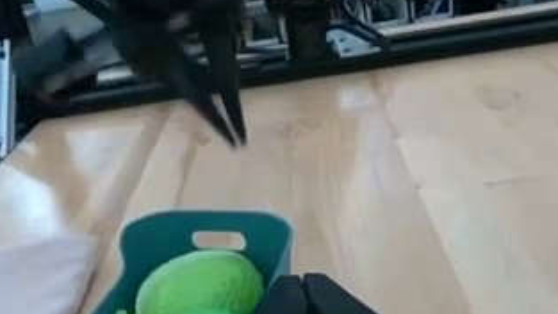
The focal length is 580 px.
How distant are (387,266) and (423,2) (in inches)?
82.08

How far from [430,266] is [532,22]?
19.53 inches

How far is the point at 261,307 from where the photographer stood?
3.45 inches

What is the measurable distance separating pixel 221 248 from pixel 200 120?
0.321 m

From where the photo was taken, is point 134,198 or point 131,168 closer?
point 134,198

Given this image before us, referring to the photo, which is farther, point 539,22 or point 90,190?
point 539,22

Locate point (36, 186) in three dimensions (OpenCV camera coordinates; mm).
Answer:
(-239, 29, 552)

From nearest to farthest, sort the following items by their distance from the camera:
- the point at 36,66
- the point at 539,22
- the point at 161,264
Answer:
the point at 36,66, the point at 161,264, the point at 539,22

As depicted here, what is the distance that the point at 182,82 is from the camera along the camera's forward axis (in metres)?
0.310

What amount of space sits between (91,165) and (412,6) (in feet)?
6.379

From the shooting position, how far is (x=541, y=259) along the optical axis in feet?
1.138

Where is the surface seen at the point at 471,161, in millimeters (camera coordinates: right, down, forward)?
(152, 5, 470)

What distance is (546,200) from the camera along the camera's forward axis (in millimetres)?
403

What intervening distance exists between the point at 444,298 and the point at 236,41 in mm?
185

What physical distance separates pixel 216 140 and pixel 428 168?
0.736 ft

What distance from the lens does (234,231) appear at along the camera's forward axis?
1.099ft

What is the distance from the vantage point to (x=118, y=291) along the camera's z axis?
31.7cm

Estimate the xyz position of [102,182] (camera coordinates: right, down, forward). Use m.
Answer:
(-0.168, 0.025, 0.539)

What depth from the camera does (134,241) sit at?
1.104ft

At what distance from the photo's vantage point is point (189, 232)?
341mm

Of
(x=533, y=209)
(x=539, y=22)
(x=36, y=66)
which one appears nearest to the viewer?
(x=36, y=66)

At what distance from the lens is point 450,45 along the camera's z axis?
71.3cm

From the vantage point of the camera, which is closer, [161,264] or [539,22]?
[161,264]
